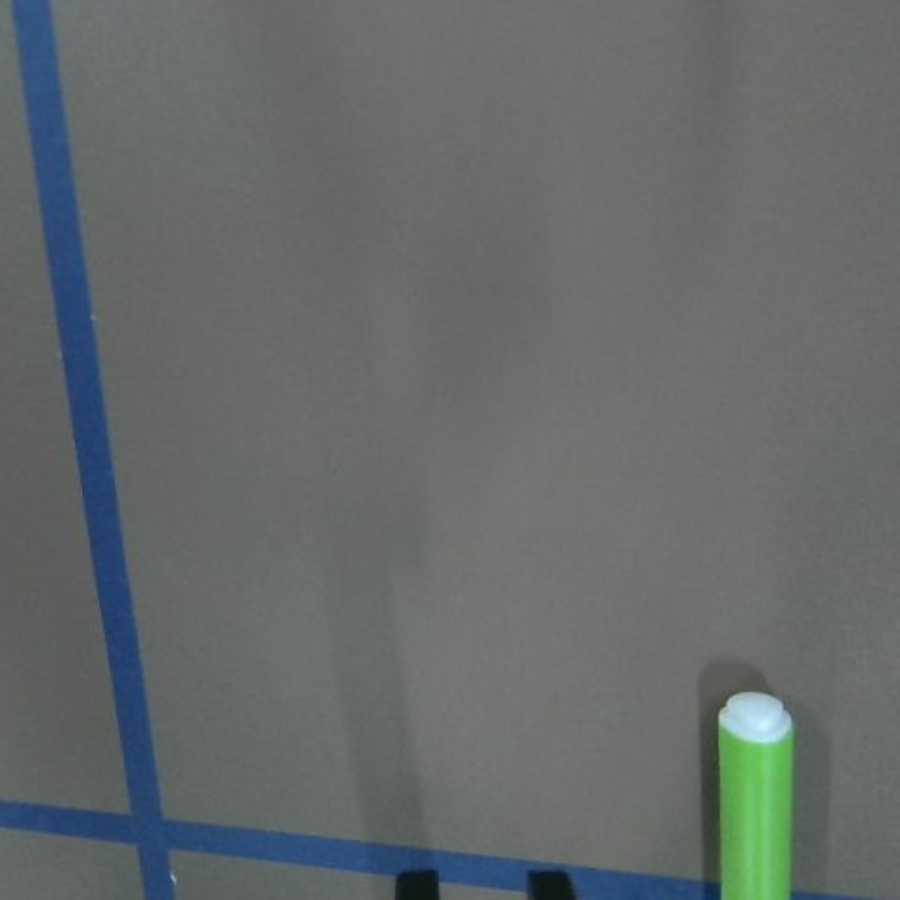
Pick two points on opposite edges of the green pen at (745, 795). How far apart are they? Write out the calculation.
Physical size: about 1.7 cm
Opposite edges: (719, 795), (792, 795)
Apparent size = 792 - 719 = 73 px
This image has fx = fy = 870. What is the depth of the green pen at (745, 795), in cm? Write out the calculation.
Depth = focal length * physical size / apparent size = 870 * 1.7 / 73 = 20.3 cm
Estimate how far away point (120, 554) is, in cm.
23.6
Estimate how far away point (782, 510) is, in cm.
19.3
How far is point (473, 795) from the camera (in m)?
0.230
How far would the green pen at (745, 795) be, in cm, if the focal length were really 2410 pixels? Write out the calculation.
Depth = focal length * physical size / apparent size = 2410 * 1.7 / 73 = 56.1 cm
